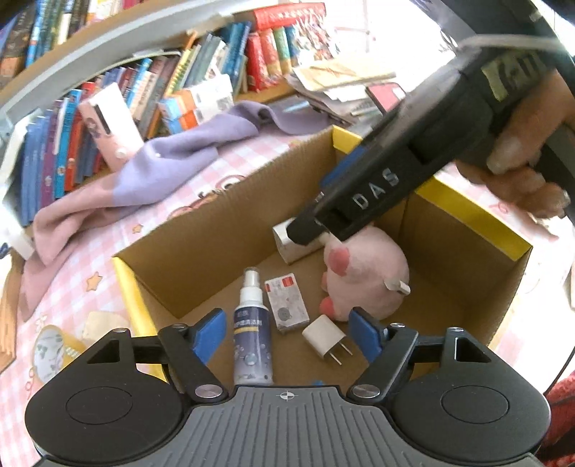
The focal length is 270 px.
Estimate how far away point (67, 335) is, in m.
0.232
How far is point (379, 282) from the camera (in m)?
0.191
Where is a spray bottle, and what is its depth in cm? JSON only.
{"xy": [252, 323], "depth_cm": 22.7}
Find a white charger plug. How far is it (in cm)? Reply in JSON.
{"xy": [325, 338], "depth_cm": 21.8}
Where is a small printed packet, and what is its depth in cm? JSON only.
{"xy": [288, 302], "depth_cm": 25.4}
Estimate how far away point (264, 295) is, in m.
0.274
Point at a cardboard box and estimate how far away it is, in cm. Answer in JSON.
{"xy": [201, 230], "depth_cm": 22.6}
